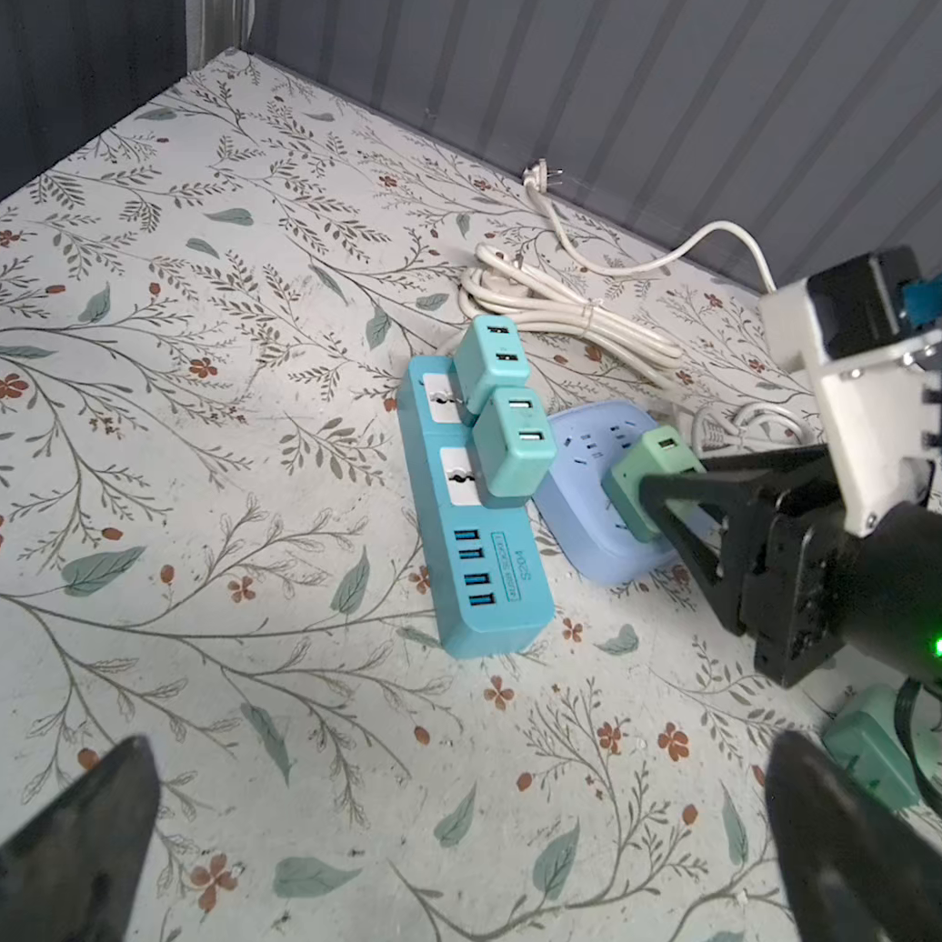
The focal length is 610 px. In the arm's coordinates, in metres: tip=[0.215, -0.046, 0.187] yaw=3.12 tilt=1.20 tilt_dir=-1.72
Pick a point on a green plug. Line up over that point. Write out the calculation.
Green plug: at (644, 459)
Where the gripper would land: (306, 902)
Offset right in the image ~ 0.139 m
Offset up in the image ~ 0.170 m
Image right, in the arm's axes = (cos(yaw), sin(yaw)) = (cos(3.12), sin(3.12)) = (-1.000, 0.022)
Image up, in the arm's axes = (-sin(yaw), cos(yaw)) = (-0.022, -1.000)
Move = offset right * image right + offset up * image up = 0.139 * (-1.000, 0.022) + 0.170 * (-0.022, -1.000) = (-0.143, -0.167) m
New position = tip + move = (0.215, -0.046) + (-0.143, -0.167) = (0.072, -0.213) m
Length of the move = sqrt((-0.143)**2 + (-0.167)**2) = 0.220 m
Lined up to begin with (within 0.02 m)? 0.220 >= 0.02, so no
